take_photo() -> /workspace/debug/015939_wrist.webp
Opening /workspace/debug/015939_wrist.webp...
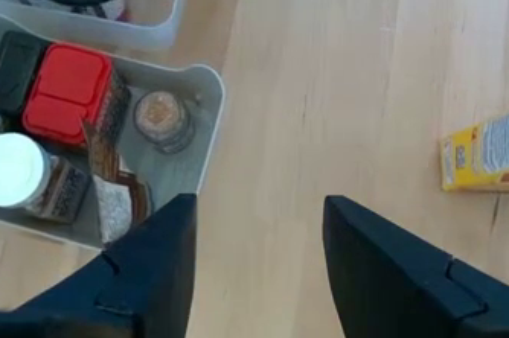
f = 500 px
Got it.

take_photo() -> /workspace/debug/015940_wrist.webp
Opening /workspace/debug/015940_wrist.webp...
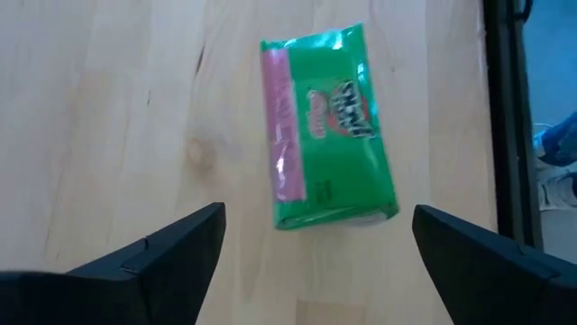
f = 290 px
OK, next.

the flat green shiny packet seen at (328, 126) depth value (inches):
4
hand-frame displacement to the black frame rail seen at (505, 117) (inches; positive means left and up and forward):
-6, +1, +5
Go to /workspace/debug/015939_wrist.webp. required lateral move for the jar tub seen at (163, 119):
left
